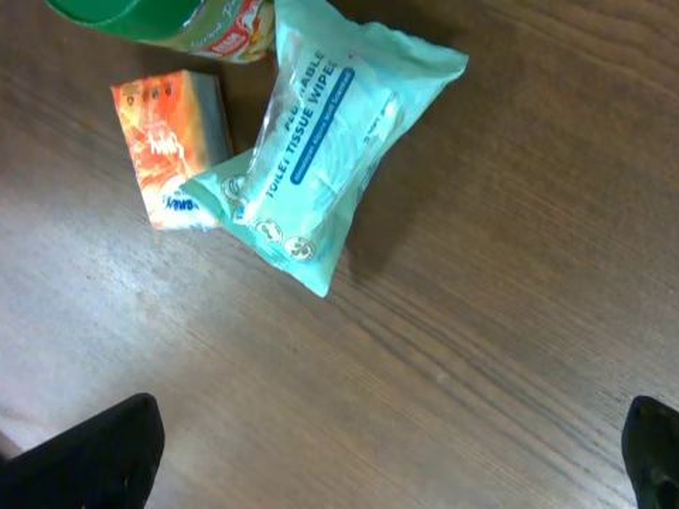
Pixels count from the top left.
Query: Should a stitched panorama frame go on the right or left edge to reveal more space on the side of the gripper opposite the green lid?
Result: Right.
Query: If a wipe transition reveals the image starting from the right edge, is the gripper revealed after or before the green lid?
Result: Before.
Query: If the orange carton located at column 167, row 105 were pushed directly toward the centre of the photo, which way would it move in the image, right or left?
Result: Right.
